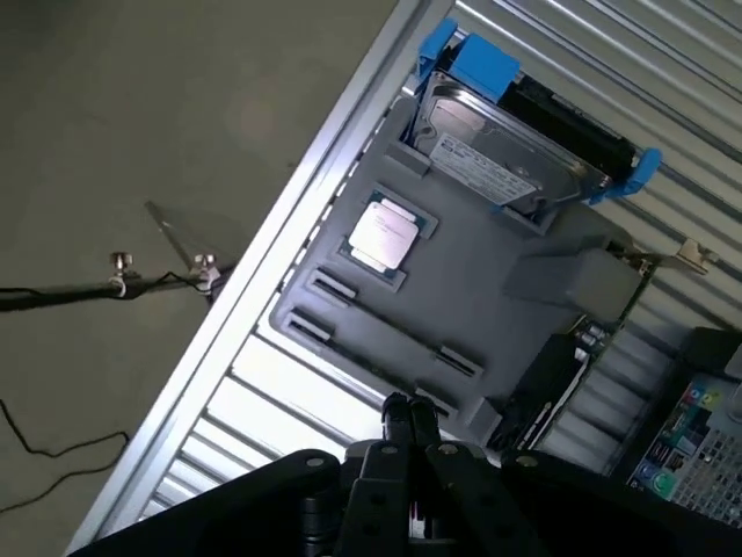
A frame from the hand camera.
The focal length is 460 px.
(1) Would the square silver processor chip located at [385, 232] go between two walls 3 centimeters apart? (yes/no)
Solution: no
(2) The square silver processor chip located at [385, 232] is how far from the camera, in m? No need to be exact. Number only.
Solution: 0.34
